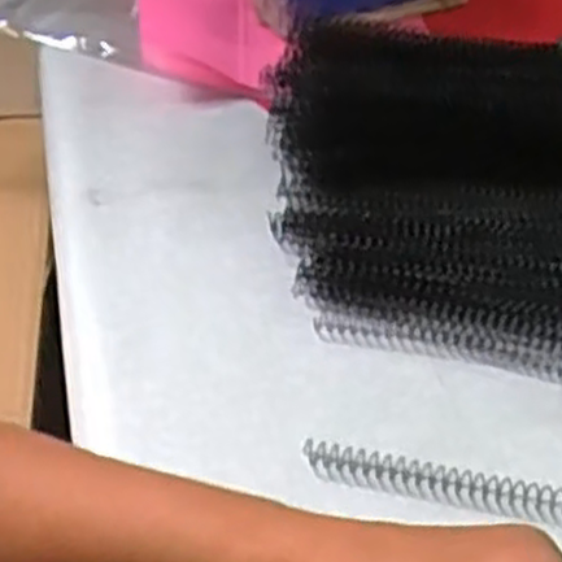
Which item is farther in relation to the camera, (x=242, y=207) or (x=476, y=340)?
(x=242, y=207)

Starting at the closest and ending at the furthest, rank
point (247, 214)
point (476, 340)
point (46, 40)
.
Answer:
point (476, 340) < point (247, 214) < point (46, 40)

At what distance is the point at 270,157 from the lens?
0.60 m

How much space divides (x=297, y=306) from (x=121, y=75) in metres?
0.26

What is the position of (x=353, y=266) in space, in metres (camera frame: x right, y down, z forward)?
(0.040, -0.008, 0.538)

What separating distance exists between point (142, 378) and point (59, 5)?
363 mm

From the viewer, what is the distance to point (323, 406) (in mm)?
481

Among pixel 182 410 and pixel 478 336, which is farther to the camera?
pixel 478 336

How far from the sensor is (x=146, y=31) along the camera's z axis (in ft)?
2.33

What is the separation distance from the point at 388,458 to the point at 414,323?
92 millimetres

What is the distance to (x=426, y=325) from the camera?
0.53 metres

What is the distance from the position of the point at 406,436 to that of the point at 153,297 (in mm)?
156

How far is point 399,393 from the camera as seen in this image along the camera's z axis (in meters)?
0.49

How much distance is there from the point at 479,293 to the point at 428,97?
0.405 ft

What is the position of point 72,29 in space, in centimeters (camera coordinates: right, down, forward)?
(-15.3, -18.4, 71.6)

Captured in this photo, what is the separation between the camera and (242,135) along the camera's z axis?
2.068 feet

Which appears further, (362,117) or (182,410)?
(362,117)

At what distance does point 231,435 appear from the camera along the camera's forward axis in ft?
1.52

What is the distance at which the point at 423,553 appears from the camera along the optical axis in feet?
0.90

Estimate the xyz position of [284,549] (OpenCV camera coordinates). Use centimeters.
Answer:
(0.1, 7.6, 27.9)

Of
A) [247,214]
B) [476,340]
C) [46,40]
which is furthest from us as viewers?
[46,40]

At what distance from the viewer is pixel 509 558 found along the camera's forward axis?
0.27 m

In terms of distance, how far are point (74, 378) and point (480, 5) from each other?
46.1 centimetres
